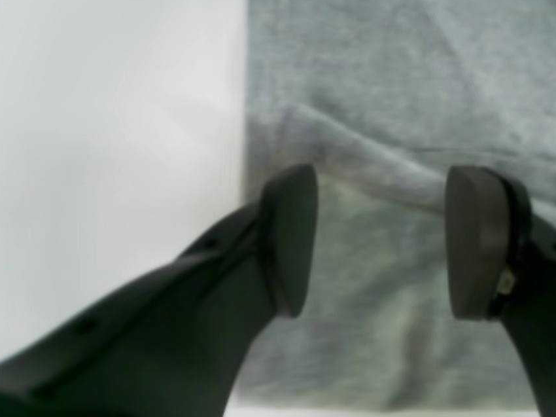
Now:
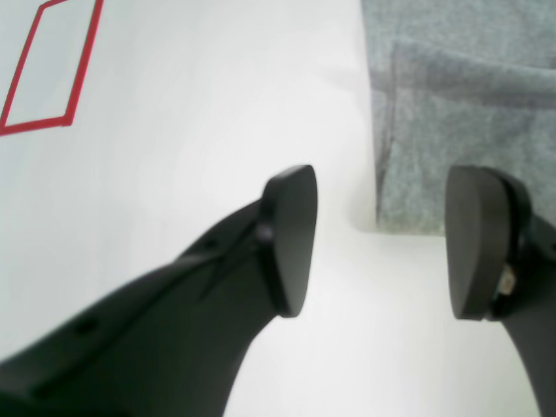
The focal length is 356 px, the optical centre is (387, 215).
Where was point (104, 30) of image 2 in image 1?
out of view
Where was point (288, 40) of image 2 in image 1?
[118, 32]
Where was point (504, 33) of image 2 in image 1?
[441, 104]
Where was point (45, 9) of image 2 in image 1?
out of view
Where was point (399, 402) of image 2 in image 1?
out of view
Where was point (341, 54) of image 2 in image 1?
[206, 78]
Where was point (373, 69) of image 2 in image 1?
[253, 120]
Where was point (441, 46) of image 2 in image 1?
[358, 103]
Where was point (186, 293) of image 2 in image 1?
on the gripper
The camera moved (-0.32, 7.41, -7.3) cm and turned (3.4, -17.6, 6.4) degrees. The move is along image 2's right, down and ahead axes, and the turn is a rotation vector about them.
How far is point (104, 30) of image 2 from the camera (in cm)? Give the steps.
Match in image 1: out of view, so can't triangulate
Estimated depth: about 33.8 cm
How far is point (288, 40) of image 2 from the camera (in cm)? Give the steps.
Match in image 1: (118, 32)
Lens distortion: small
Corrected for the turn = (118, 32) rotated by (-3.4, 17.6, -6.4) degrees = (252, 104)
Disparity in y = 104 - 40 = 64 px
Pixels from centre = 104 - 215 = -111 px
Depth = (focal length * move down - pixels from centre * move ahead) / disparity = (356 * 7.41 - (-111) * (-7.3)) / 64 = (2637.96 - 810.3) / 64 = 1827.66 / 64 = 28.6 cm
